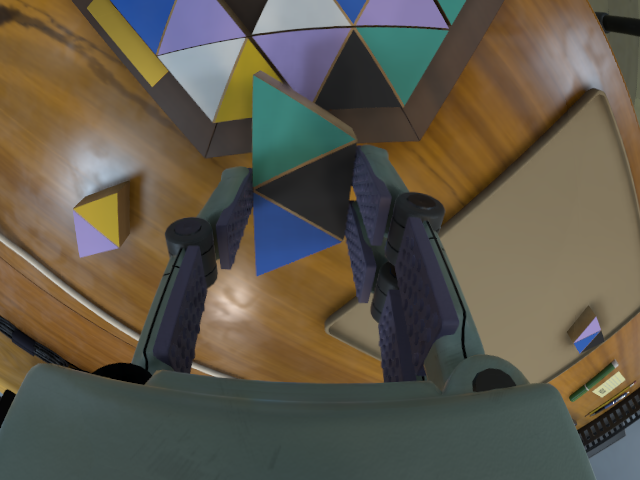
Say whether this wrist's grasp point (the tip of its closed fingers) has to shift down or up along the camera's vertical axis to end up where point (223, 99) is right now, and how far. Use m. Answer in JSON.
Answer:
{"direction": "up", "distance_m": 0.059}

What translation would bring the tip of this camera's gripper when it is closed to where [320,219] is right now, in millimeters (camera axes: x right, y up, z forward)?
(8, -3, 19)

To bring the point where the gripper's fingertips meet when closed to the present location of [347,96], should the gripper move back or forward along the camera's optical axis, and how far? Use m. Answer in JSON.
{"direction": "forward", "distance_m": 0.026}

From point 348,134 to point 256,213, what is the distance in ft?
0.17

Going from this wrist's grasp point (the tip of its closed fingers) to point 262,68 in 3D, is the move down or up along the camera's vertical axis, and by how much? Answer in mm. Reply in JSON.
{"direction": "up", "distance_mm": 72}

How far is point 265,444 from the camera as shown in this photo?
0.104 ft

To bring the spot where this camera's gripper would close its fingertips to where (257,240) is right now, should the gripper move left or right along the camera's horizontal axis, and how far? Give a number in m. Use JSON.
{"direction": "left", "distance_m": 0.022}

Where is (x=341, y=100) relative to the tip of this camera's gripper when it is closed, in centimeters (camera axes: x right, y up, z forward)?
(1.8, 5.8, 2.7)

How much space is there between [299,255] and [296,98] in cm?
7.4

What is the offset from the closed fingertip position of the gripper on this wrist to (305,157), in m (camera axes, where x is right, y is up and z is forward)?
(0.002, 0.021, 0.002)

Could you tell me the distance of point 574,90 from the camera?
0.17 m

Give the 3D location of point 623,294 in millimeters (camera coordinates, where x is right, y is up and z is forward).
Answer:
(404, -72, 304)

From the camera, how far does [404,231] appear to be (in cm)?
8.8

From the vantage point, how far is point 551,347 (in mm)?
351

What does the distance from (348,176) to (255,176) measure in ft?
0.13

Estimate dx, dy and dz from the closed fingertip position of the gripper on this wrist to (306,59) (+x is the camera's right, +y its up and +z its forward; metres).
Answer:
(0.001, 0.075, 0.015)

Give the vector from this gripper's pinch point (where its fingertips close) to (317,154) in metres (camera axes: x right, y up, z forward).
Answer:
(0.007, 0.022, 0.002)

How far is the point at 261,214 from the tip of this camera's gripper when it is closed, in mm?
25

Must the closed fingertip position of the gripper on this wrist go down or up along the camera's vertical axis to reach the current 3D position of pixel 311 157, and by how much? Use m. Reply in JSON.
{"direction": "up", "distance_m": 0.021}

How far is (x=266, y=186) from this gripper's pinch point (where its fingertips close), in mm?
21
